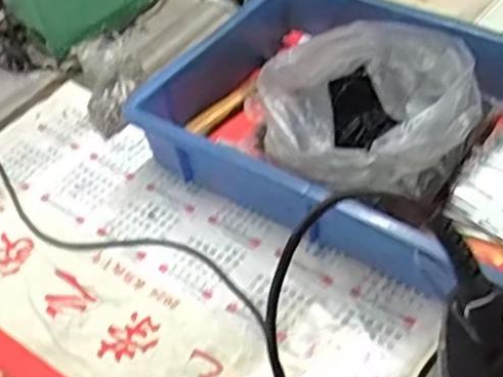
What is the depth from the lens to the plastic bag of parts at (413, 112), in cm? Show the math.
Edges: (260, 110), (484, 110)
Physical size across the line of sight ≈ 21.1 cm
Size in the image = 484 - 260 = 224 px
Focal length ≈ 690 px
Distance from the camera = focal length × physical size / size in the image = 690 × 21.1 / 224 = 65.0 cm
